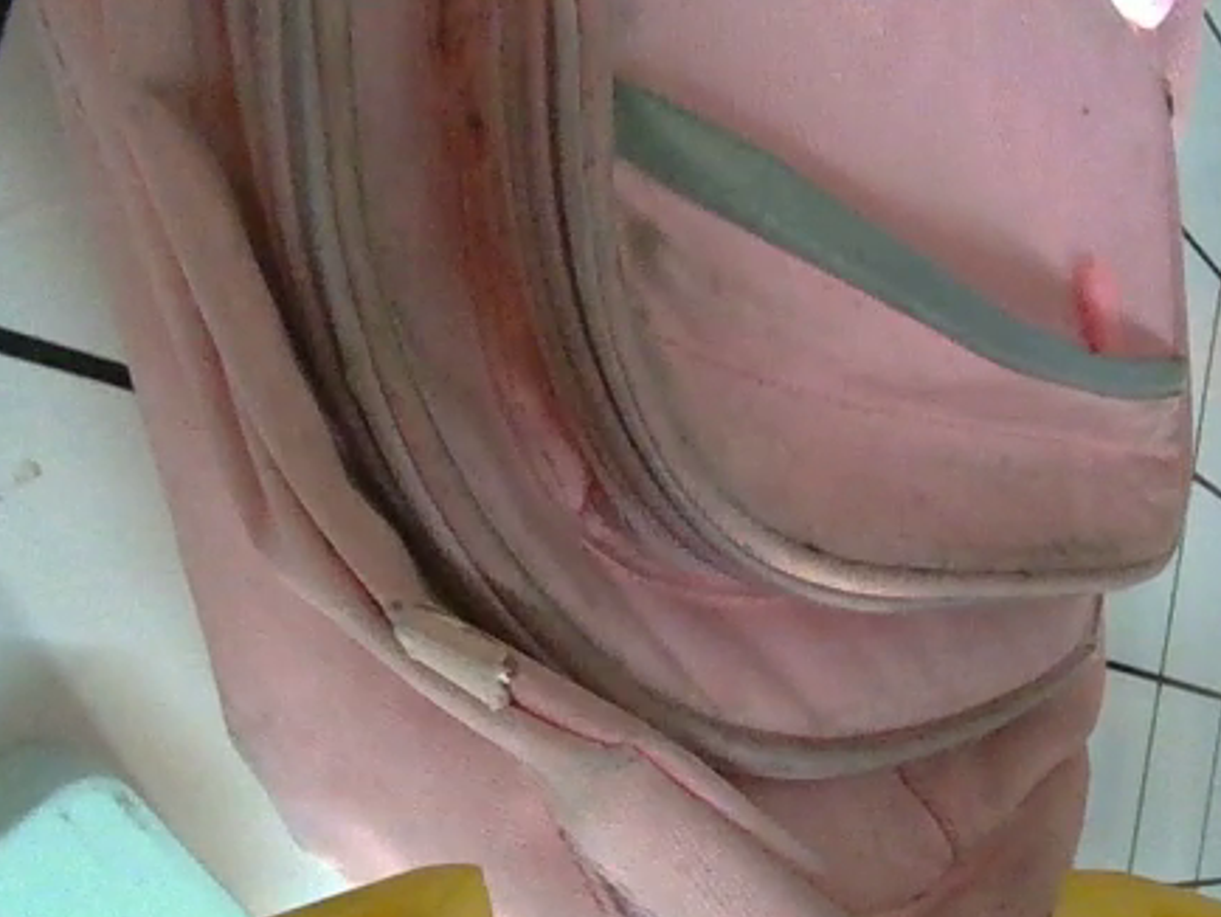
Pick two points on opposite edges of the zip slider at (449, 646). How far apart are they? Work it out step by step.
True size ≈ 1.5 cm
Edge pixels: (393, 611), (510, 684)
Size in pixels = sqrt((510 - 393)^2 + (684 - 611)^2) = 138 px
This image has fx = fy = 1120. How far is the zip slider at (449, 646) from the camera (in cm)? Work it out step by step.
Depth = focal length * true size / size in pixels = 1120 * 1.5 / 138 = 12.2 cm
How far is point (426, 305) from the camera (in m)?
0.13
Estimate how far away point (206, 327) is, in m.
0.12
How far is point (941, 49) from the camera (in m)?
0.21
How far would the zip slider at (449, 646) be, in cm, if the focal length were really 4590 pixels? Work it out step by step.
Depth = focal length * true size / size in pixels = 4590 * 1.5 / 138 = 49.9 cm
